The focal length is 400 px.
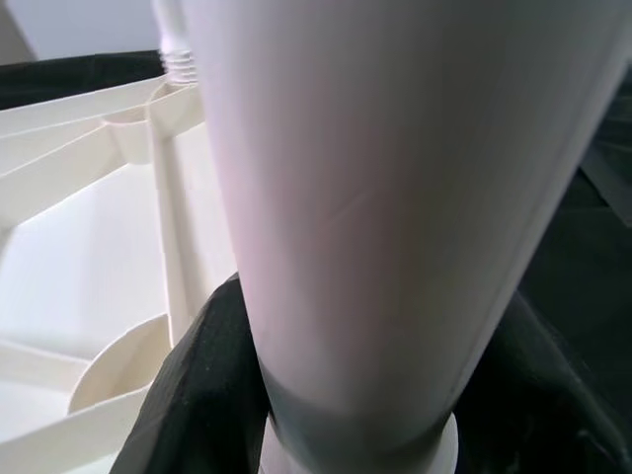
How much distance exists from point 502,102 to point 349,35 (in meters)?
0.017

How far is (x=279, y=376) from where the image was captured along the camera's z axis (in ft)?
0.195

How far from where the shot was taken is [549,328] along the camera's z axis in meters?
0.063

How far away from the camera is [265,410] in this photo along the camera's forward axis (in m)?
0.067

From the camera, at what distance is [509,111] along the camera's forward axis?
41 mm

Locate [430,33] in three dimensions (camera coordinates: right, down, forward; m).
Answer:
(0.011, -0.019, 0.037)

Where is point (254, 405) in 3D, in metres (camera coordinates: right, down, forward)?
(-0.010, 0.027, 0.063)

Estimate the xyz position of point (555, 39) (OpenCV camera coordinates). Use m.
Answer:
(0.023, -0.018, 0.037)

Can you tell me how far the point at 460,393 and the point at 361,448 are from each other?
1.8 cm

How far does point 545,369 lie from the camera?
0.057 m

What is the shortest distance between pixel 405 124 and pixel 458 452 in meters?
0.061

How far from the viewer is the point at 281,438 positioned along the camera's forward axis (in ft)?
0.232

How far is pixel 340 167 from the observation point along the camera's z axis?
0.046 m

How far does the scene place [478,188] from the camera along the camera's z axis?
1.81 inches

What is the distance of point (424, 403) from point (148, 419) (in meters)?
0.039

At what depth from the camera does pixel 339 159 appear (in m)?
0.045
